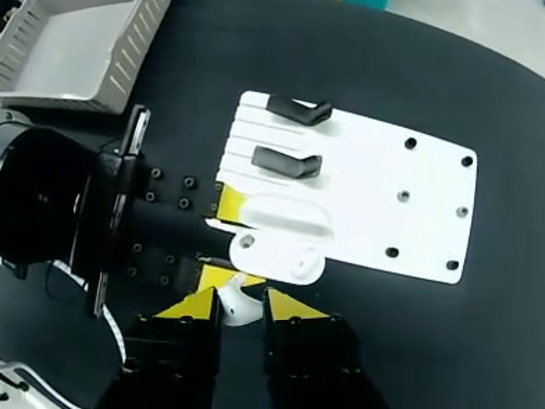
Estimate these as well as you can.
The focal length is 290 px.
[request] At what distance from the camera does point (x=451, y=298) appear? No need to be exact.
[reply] Roughly 29 cm.
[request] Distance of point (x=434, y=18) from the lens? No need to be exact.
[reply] Roughly 114 cm.
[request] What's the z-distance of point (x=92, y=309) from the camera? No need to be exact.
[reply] Roughly 15 cm.
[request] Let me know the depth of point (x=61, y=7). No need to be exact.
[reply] Roughly 36 cm.
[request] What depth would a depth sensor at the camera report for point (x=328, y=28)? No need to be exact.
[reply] Roughly 34 cm.
